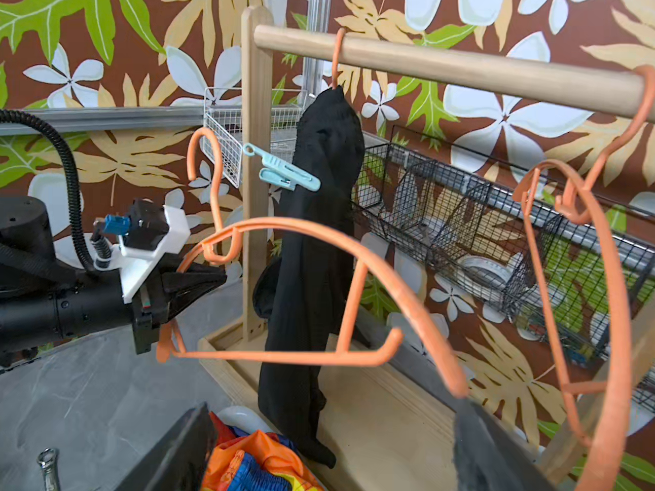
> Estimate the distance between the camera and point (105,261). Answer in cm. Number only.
29.7
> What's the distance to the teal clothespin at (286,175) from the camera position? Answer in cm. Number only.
31.9
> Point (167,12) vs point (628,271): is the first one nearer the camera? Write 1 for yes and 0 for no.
0
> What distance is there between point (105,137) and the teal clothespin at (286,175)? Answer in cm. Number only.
47.1
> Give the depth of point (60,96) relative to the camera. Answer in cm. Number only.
53.1
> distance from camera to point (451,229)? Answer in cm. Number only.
66.5
